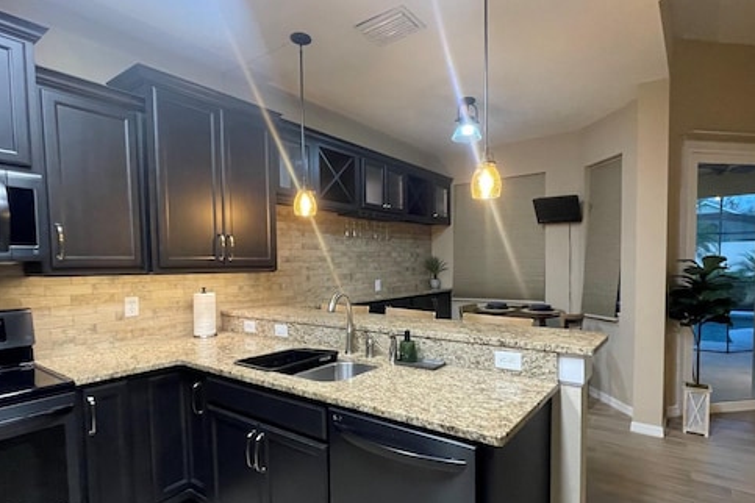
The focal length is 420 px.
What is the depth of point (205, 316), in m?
2.896
